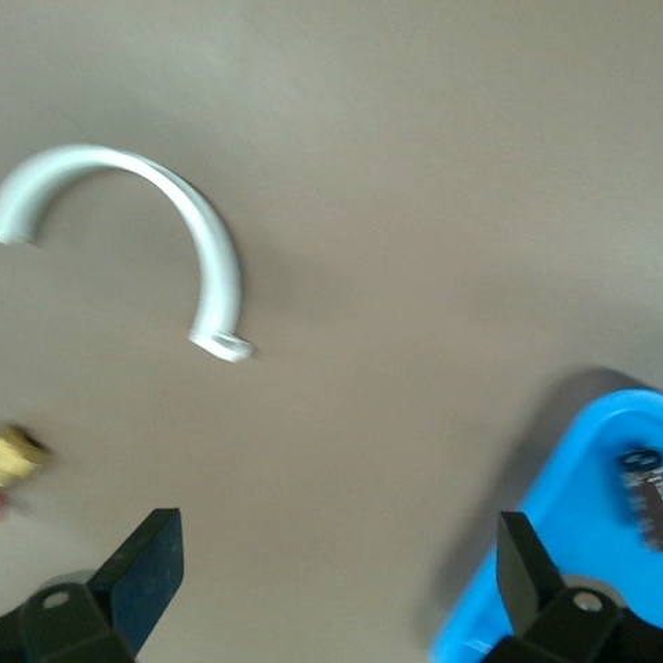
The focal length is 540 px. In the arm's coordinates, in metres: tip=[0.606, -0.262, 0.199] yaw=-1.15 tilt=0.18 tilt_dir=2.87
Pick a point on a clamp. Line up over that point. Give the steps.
Clamp: pixel (214, 254)
Spot straight below the gripper: (392, 362)
Gap right in the picture ~ -0.107 m
Gap up in the picture ~ 0.075 m
Picture right, in the arm's axes = (cos(yaw), sin(yaw)) = (cos(-1.15), sin(-1.15)) = (0.408, -0.913)
Picture up, in the arm's axes = (-sin(yaw), cos(yaw)) = (0.913, 0.408)
Move = gap right * picture right + gap up * picture up = -0.107 * (0.408, -0.913) + 0.075 * (0.913, 0.408) = (0.025, 0.128) m
Target = tip + move = (0.606, -0.262) + (0.025, 0.128) = (0.631, -0.134) m
Length of the move = sqrt(0.025**2 + 0.128**2) = 0.130 m
Already lined up (within 0.02 m)? 0.130 >= 0.02, so no
